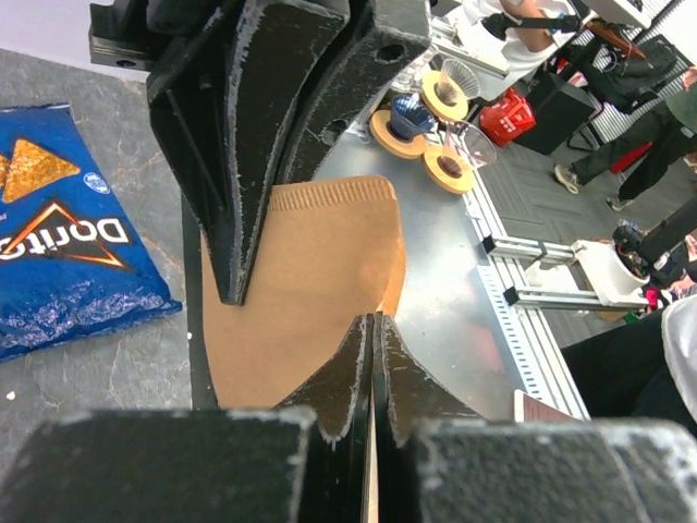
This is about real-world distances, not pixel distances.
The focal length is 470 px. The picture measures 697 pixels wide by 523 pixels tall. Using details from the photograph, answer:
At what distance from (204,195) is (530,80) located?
11.348ft

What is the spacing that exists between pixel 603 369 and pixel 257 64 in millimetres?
1072

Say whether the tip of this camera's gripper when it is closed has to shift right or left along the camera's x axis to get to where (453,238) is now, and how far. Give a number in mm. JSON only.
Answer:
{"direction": "right", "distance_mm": 186}

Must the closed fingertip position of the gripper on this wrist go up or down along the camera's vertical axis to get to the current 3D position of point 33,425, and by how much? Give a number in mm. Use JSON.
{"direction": "down", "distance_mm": 123}

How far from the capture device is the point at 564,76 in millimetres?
3316

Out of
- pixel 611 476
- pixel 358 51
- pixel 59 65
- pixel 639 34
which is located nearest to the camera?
pixel 611 476

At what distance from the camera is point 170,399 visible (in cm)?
48.3

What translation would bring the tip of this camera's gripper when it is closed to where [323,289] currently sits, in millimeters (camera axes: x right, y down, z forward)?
(-16, -10, 9)

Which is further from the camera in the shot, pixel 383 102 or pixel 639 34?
pixel 639 34

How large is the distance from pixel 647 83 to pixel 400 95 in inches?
128.10

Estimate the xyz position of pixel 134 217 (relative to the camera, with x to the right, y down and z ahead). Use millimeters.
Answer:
(-255, -53, 580)

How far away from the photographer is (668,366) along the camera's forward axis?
0.866m

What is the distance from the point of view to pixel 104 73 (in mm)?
688

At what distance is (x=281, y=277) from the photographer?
16.6 cm

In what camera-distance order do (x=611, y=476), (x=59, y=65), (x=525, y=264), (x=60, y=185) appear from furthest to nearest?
(x=525, y=264)
(x=59, y=65)
(x=60, y=185)
(x=611, y=476)

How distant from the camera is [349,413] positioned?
0.240ft

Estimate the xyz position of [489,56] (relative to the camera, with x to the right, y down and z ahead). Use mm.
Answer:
(406, -590, 1321)

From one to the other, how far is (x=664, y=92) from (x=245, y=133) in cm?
423.6

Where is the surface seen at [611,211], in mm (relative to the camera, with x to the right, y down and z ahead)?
(1910, -361, 3282)

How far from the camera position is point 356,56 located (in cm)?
12.1

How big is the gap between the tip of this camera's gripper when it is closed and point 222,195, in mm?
68

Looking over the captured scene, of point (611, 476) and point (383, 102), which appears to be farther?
point (383, 102)

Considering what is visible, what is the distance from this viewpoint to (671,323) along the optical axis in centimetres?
88.5

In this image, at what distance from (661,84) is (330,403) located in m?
4.118

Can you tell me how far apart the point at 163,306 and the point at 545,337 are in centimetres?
62.9

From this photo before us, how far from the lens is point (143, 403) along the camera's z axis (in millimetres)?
470

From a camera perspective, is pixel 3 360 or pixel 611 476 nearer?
pixel 611 476
